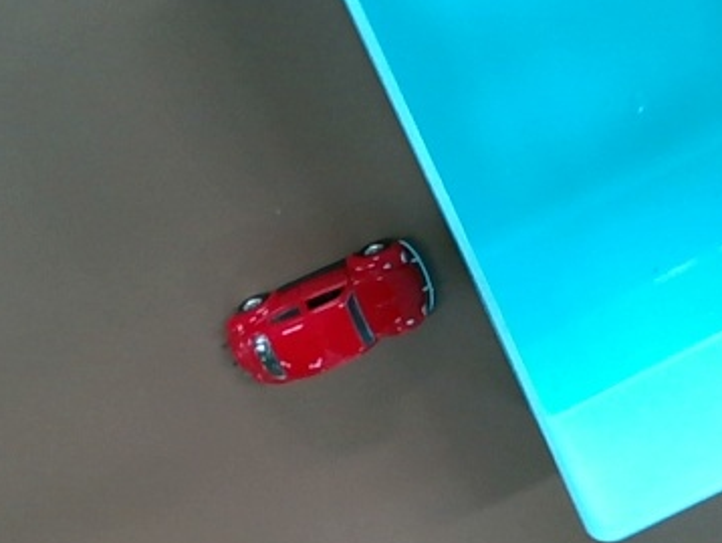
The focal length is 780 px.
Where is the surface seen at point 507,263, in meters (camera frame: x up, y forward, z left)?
(0.003, 0.395, -0.073)

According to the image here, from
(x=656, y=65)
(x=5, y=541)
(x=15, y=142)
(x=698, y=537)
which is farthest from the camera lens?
(x=698, y=537)

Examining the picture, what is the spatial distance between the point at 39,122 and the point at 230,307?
119 millimetres

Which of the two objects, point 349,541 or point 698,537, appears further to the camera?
point 698,537

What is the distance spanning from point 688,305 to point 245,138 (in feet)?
0.81

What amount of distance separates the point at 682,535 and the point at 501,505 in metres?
0.12

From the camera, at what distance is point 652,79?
37.8 cm

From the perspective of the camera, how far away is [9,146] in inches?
13.42

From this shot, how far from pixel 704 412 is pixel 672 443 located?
0.076 ft

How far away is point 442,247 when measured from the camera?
0.39 meters

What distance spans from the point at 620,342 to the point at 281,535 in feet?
0.70

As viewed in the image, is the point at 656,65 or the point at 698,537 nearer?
the point at 656,65

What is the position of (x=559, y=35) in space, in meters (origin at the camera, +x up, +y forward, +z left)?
(0.105, 0.364, -0.089)

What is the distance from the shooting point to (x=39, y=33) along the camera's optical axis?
1.081 ft

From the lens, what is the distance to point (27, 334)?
368mm

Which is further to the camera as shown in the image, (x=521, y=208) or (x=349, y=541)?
(x=349, y=541)

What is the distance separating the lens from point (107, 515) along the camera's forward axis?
0.41 meters

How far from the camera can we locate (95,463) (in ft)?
1.29

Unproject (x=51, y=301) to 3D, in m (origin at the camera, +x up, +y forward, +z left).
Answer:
(-0.015, 0.365, 0.147)

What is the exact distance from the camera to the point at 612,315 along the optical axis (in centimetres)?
41.4

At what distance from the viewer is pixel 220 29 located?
1.116ft

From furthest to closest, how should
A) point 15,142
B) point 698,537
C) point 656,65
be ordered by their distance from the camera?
point 698,537 > point 656,65 > point 15,142

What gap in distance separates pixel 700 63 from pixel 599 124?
53 mm
